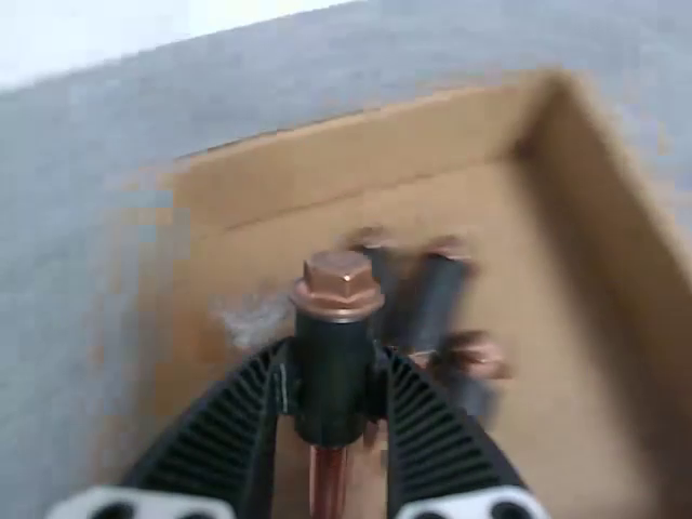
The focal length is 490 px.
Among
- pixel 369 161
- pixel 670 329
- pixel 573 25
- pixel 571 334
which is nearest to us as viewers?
pixel 670 329

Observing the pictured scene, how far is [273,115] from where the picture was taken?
0.835 feet

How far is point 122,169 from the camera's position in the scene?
0.252 metres

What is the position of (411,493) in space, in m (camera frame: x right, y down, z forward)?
(0.009, 0.038, 0.080)

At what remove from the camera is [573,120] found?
17.8cm

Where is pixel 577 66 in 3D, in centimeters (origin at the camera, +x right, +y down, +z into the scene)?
(10.6, -9.4, 23.7)

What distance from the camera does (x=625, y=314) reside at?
168 mm

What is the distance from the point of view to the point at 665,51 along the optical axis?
0.764ft

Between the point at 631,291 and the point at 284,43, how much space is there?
8.84 inches

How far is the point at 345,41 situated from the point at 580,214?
0.544 feet

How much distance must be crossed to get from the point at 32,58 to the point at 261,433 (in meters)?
0.296

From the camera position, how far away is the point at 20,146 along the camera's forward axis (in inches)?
10.87

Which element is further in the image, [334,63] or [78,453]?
[334,63]

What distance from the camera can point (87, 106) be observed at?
28.4 cm

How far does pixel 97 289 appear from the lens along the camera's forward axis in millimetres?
216

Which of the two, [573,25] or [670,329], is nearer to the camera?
[670,329]

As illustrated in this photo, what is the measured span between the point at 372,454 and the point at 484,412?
3.9 centimetres

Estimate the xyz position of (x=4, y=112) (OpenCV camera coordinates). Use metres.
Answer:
(-0.215, -0.089, 0.295)

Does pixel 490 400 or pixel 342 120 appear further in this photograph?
pixel 342 120

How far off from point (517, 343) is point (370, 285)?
0.261ft

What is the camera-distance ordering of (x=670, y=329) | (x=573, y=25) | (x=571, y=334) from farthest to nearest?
1. (x=573, y=25)
2. (x=571, y=334)
3. (x=670, y=329)

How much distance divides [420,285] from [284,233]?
0.069 meters

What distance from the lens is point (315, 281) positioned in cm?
11.3
